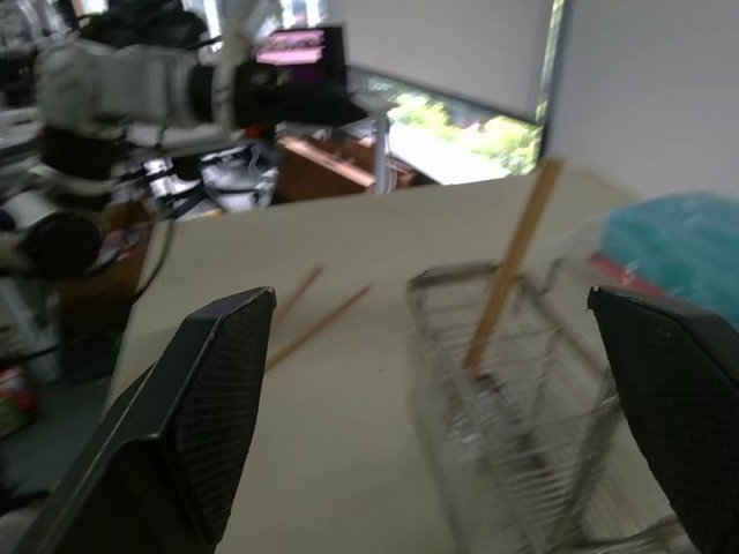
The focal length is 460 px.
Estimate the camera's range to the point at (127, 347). approximately 0.487 m
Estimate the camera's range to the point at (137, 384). approximately 0.064 m
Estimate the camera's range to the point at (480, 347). approximately 0.321 m
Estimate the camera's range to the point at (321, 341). approximately 0.500 m
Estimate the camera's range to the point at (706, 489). approximately 0.067 m
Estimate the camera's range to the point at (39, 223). approximately 0.374 m
